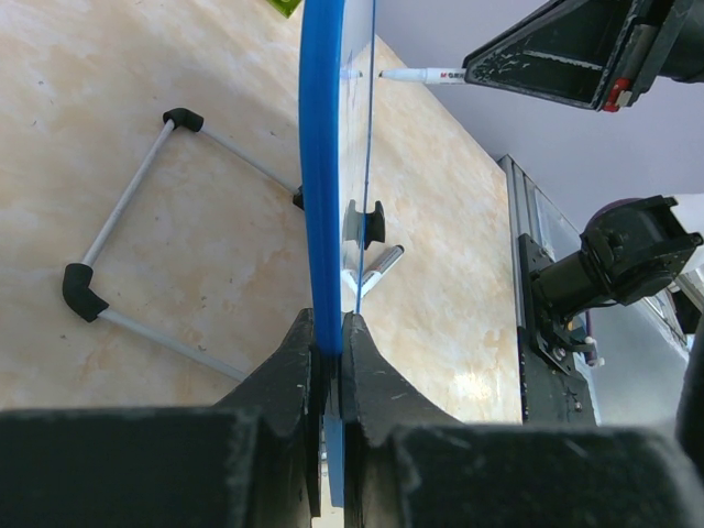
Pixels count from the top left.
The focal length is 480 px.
Query: depth from camera for pixel (52, 23)
(Unit: centimetres)
Result: 26.1 cm
Query: depth from camera for pixel (136, 294)
(Unit: centimetres)
Result: 21.7 cm
Query: depth from camera for pixel (30, 351)
(Unit: centimetres)
Result: 17.4 cm
Query: depth from camera for pixel (234, 64)
(Unit: centimetres)
Result: 37.1 cm
